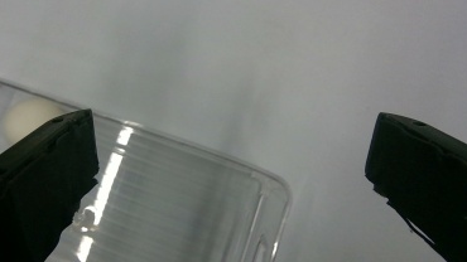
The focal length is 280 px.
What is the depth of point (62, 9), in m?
0.243
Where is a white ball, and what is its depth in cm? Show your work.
Pixel: (33, 111)
Edges: (4, 130), (50, 102)
Apparent span = √((50 − 4)² + (130 − 102)²) = 54 px
True span ≈ 4.6 cm
Depth = focal length × true span / apparent span = 280 × 4.6 / 54 = 23.9 cm
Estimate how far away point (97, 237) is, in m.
0.212
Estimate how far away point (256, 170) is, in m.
0.210
